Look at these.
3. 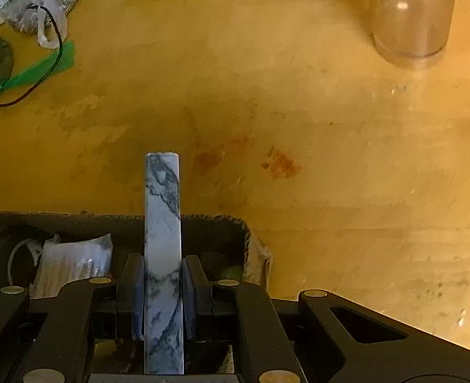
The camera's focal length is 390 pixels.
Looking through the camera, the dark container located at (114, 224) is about 26.3 cm away.
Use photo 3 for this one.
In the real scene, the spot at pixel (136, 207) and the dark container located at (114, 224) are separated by 8.2 cm, point to point.
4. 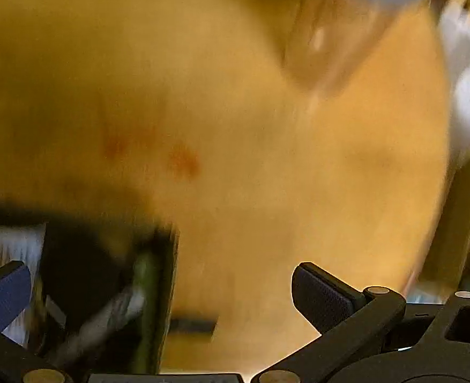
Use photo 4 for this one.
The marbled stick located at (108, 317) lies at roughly 26.3 cm from the camera.
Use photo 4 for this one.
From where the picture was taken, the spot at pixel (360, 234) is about 36.0 cm away.
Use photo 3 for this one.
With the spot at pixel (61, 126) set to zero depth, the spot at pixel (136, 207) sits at -7.2 cm.
